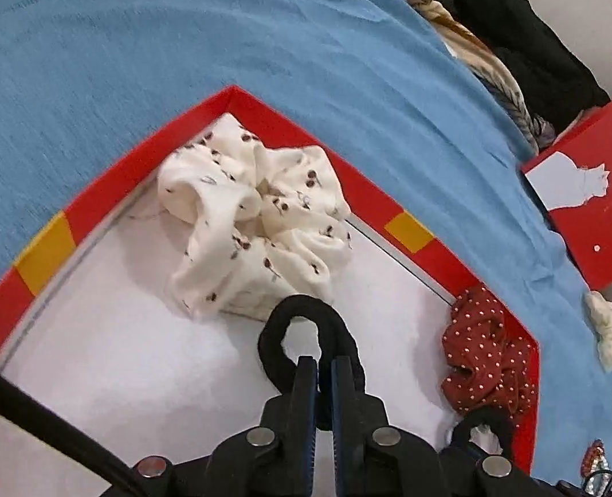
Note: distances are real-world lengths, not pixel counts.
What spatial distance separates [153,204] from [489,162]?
358 millimetres

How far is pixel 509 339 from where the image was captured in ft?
0.636

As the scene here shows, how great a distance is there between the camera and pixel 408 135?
283mm

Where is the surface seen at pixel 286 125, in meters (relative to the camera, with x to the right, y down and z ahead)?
(-0.010, -0.064, 0.174)

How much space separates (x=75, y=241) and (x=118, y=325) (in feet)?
0.115

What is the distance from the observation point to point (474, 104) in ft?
1.335

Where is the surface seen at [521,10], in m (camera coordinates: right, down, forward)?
(0.392, -0.464, 0.460)

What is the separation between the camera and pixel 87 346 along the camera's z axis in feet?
0.342

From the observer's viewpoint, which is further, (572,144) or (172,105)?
(572,144)

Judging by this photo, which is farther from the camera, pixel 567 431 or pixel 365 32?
pixel 365 32

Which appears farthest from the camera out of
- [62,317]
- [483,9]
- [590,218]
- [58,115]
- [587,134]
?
[483,9]

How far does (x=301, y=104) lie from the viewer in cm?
22.7

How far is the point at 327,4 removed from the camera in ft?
1.102

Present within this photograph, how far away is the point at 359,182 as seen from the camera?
0.182 metres

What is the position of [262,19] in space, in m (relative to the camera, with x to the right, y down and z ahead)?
(-0.041, -0.203, 0.262)

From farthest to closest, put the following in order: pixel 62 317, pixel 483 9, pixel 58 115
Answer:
pixel 483 9
pixel 58 115
pixel 62 317

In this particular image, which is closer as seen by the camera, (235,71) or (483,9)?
(235,71)

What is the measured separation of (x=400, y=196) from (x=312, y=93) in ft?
0.326

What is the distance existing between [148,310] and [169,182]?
48mm

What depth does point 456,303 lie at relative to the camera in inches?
7.73

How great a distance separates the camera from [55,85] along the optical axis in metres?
0.143

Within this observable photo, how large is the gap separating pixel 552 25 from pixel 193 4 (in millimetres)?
752

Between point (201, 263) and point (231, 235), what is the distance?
0.52 inches
